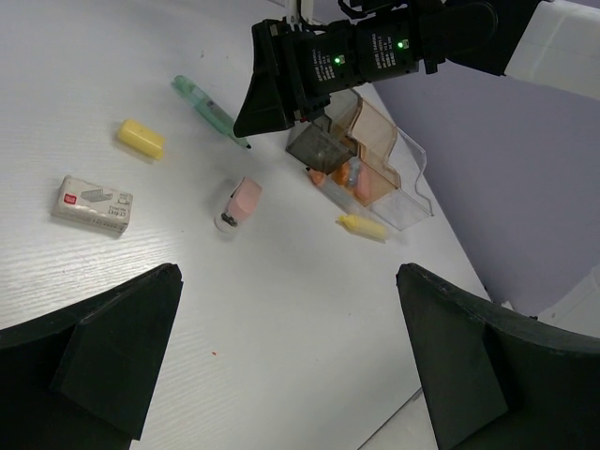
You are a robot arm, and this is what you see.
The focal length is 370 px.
The distance between the lens and the surface at (419, 392) is 17.9 in.
The surface at (87, 394) and the surface at (532, 350) differ in depth, and the closer of them is the surface at (532, 350).
The scene depth at the surface at (410, 309) is 5.4 in.
The vector from the surface at (380, 156) to the surface at (87, 394) has a length of 22.7 in.
In camera coordinates, the surface at (380, 156) has a depth of 24.0 in.
